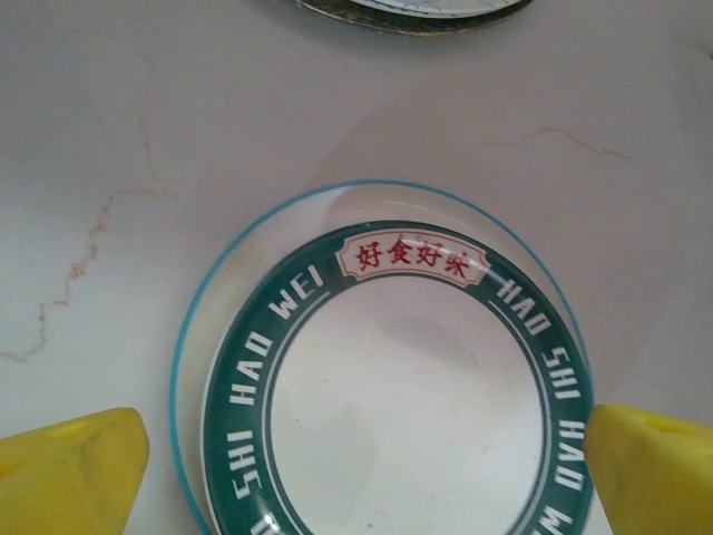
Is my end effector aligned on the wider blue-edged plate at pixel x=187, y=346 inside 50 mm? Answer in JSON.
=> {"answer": false}
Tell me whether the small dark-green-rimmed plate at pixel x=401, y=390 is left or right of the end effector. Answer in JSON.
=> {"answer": "right"}
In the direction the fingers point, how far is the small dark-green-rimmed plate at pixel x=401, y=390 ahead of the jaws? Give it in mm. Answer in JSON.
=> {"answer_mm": 104}
